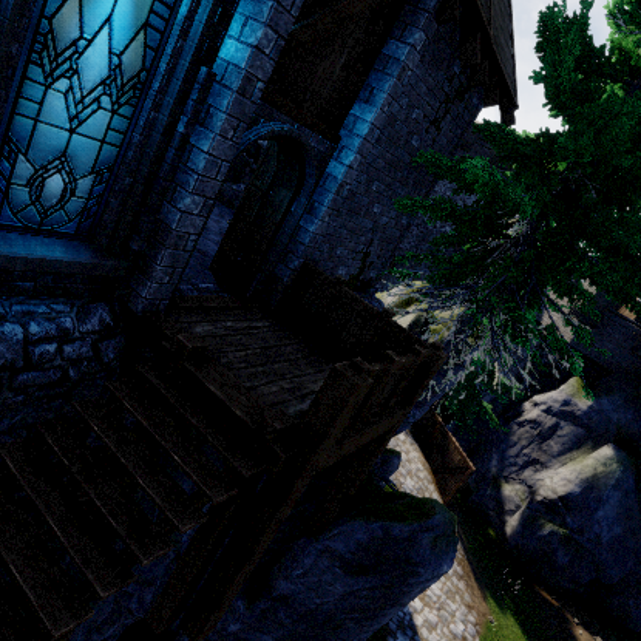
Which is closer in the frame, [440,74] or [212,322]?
[212,322]

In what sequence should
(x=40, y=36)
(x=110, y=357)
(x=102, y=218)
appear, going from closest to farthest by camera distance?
(x=40, y=36)
(x=102, y=218)
(x=110, y=357)

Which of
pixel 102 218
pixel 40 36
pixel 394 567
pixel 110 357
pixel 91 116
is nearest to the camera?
pixel 40 36

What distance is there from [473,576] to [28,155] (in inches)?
771

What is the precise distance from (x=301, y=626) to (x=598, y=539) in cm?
1742

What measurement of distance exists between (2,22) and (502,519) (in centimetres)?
2498

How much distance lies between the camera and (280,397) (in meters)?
6.19

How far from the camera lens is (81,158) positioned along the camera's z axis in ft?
16.1

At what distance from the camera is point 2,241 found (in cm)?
463

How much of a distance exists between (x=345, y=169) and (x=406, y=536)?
249 inches

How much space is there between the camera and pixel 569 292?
10.6 m

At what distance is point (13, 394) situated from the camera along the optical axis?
16.6 ft

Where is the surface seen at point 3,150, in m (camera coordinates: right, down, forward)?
(-2.87, -1.54, 4.30)

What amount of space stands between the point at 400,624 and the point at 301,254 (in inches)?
494

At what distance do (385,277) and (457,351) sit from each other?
26.2m

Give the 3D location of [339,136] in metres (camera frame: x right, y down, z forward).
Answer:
(0.27, -2.95, 7.96)

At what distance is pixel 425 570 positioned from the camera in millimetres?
9015

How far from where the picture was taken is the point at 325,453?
208 inches

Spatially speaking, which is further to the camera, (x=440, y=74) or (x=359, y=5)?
(x=440, y=74)

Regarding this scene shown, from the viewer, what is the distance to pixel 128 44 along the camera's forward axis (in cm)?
465

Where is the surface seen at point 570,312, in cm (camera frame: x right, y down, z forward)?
(1315, -42, 2709)

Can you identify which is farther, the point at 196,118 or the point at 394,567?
the point at 394,567

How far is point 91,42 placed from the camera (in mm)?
4374
